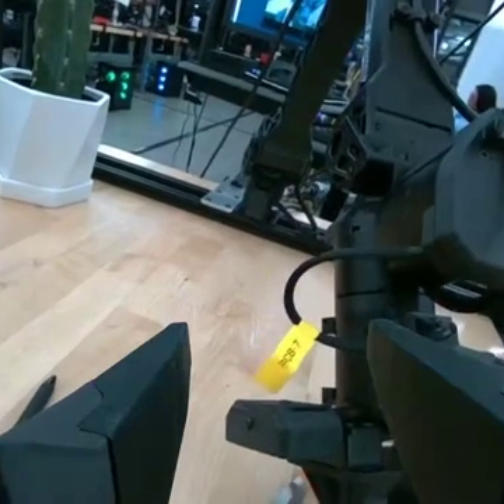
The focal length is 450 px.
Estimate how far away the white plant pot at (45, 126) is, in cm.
55.7
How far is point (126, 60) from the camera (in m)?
5.12
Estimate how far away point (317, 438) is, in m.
0.20
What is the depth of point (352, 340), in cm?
24.4
